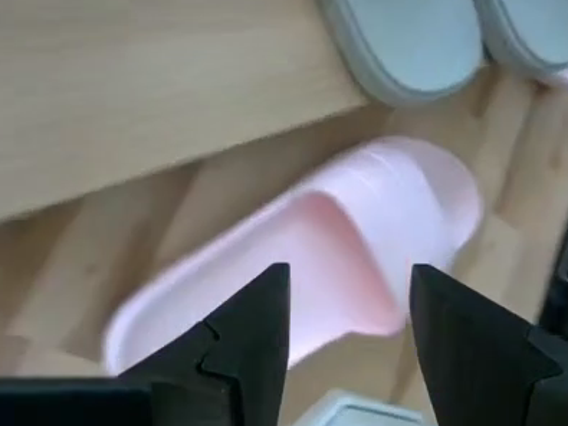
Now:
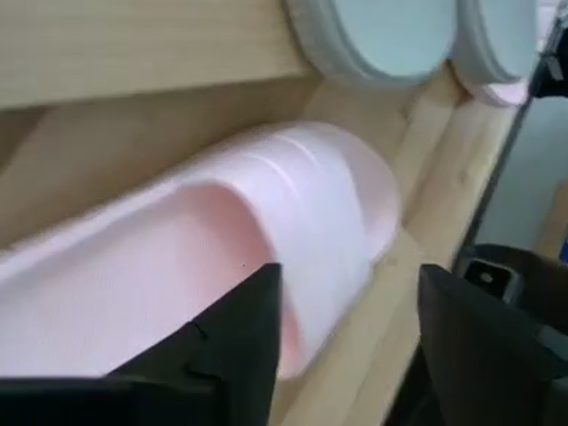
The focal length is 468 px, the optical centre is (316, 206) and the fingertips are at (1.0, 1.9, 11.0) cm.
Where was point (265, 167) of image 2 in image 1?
[351, 177]
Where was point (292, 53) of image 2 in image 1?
[354, 90]
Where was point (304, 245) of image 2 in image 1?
[389, 236]
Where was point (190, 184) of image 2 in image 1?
[298, 196]
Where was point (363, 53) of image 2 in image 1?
[400, 80]
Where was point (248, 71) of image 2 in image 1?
[322, 110]
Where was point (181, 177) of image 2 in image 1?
[293, 191]
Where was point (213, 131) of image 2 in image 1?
[317, 153]
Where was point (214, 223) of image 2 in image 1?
[323, 223]
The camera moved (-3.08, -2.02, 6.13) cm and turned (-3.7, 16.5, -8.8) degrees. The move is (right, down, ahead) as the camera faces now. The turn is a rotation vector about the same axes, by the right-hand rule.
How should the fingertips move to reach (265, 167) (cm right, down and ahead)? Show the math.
Match in image 1: (351, 177)
Lens distortion: small
With the camera's turn undone = (351, 177) rotated by (3.7, -16.5, 8.8) degrees = (222, 141)
Parallax in x = 222 - 265 = -43 px
Pixels from centre = 222 - 316 = -94 px
Depth = (focal length · move right - pixels from centre · move ahead) / parallax = (468 · (-3.08) - (-94) · 6.13) / (-43) = (-1441.44 - (-576.22)) / (-43) = -865.22 / (-43) = 20.1 cm
Right of the camera = (x - centre x) · depth / focal length = (265 - 316) · 20.1 / 468 = -2.2 cm
Down from the camera = (y - centre y) · depth / focal length = (167 - 206) · 20.1 / 468 = -1.7 cm
Offset = (right, down, depth) - fingertips = (-2.2, -1.7, 20.1) - (1.0, 1.9, 11.0) = (-3.2, -3.6, 9.1) cm
Would closing now pinch that exact spot? no
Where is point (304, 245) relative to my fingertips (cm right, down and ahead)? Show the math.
Match in image 1: (389, 236)
Lens distortion: small
With the camera's turn undone = (389, 236) rotated by (3.7, -16.5, 8.8) degrees = (251, 206)
Parallax in x = 251 - 304 = -53 px
Pixels from centre = 251 - 316 = -65 px
Depth = (focal length · move right - pixels from centre · move ahead) / parallax = (468 · (-3.08) - (-65) · 6.13) / (-53) = (-1441.44 - (-398.45)) / (-53) = -1042.99 / (-53) = 19.7 cm
Right of the camera = (x - centre x) · depth / focal length = (304 - 316) · 19.7 / 468 = -0.5 cm
Down from the camera = (y - centre y) · depth / focal length = (245 - 206) · 19.7 / 468 = 1.6 cm
Offset = (right, down, depth) - fingertips = (-0.5, 1.6, 19.7) - (1.0, 1.9, 11.0) = (-1.5, -0.3, 8.7) cm
Would closing now pinch that exact spot? no
